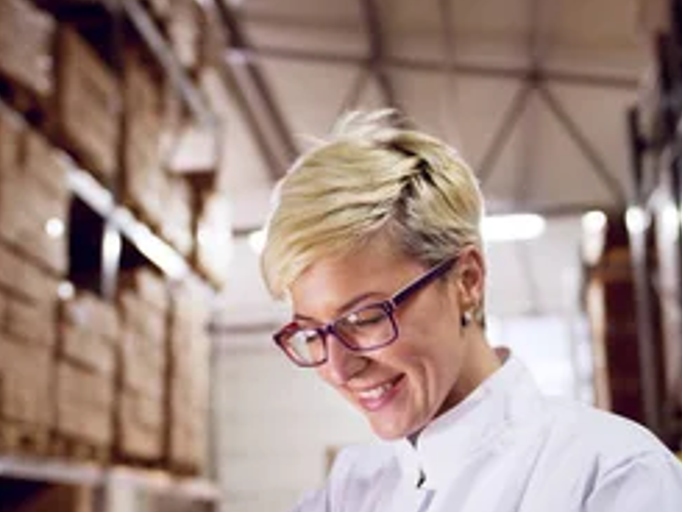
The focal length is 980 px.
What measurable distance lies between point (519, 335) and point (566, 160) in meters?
4.25

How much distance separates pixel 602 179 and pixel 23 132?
26.0 ft

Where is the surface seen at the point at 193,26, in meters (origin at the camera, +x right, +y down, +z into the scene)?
(-1.16, -1.79, 7.83)

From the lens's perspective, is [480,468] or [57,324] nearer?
[480,468]

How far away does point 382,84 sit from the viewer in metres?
10.3

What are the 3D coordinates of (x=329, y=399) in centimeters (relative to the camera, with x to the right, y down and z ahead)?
(-18, 236, 1589)

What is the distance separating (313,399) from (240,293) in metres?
2.18

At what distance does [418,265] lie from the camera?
1.59m

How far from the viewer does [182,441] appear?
7134mm

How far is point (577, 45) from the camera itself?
373 inches

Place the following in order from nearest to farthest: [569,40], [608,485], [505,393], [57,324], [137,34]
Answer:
[608,485]
[505,393]
[57,324]
[137,34]
[569,40]

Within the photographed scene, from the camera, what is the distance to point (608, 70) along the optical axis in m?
9.84

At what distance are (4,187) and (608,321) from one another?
14.6 feet

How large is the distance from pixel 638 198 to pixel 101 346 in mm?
3740

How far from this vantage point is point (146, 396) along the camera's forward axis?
6374 millimetres

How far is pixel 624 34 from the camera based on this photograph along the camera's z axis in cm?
919

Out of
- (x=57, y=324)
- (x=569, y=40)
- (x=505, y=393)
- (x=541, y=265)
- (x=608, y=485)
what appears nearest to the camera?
(x=608, y=485)

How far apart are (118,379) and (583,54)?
5837 millimetres

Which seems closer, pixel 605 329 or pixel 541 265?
pixel 605 329

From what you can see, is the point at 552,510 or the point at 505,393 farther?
the point at 505,393

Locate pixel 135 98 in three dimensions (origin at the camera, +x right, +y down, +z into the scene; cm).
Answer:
(-135, -102, 648)

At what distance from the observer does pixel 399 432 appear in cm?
169

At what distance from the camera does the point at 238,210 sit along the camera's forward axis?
13.0 m
